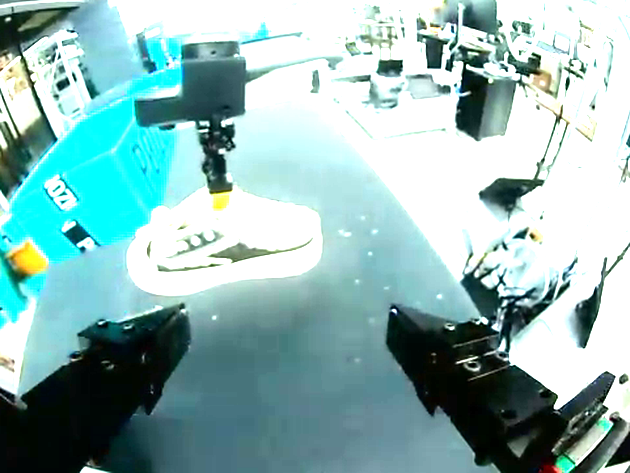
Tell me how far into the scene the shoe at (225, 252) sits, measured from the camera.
11.5 in
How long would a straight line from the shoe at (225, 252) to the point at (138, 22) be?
226.4 in
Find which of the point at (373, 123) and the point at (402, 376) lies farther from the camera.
the point at (373, 123)
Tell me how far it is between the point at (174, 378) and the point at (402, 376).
9.4 in
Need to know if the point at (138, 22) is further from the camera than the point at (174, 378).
yep
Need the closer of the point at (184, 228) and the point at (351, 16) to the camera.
the point at (184, 228)
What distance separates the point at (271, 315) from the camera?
11.9 in
